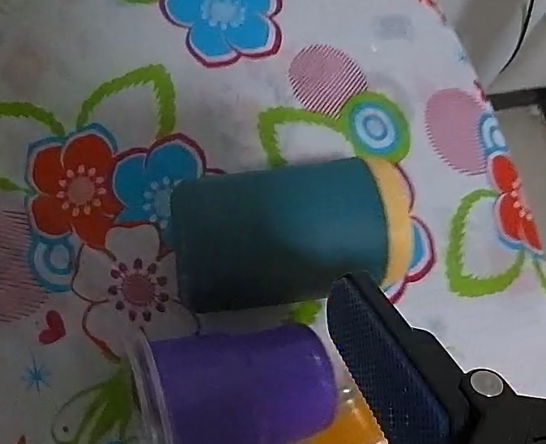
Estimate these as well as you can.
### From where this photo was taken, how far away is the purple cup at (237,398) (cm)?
18.2

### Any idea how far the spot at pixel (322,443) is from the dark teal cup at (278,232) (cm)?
10.0

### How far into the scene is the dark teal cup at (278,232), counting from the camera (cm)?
21.9

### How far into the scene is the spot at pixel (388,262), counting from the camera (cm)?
22.8

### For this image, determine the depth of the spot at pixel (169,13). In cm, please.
31.3

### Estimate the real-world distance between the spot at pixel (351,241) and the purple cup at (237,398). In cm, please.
8.4

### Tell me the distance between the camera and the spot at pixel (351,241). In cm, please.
22.3

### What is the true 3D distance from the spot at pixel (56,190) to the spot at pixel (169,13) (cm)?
14.7

